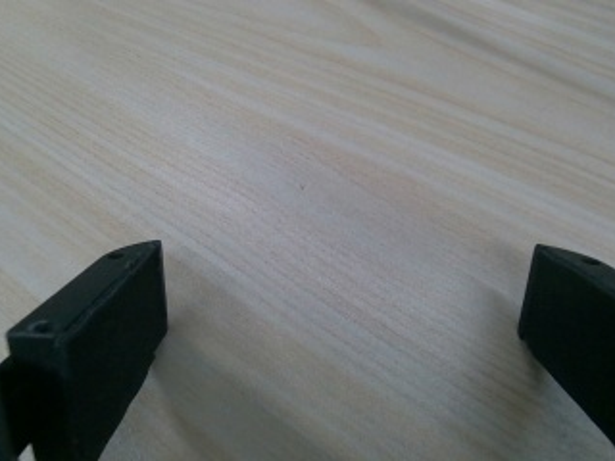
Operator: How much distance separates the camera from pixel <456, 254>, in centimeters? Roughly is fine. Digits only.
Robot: 11
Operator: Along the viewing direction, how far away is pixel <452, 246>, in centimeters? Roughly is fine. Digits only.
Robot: 11
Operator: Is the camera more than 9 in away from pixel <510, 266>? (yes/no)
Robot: No
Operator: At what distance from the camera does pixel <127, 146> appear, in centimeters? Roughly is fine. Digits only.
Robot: 13
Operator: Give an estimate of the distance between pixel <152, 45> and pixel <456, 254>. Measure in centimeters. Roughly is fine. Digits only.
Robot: 12
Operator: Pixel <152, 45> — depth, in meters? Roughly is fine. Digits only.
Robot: 0.15
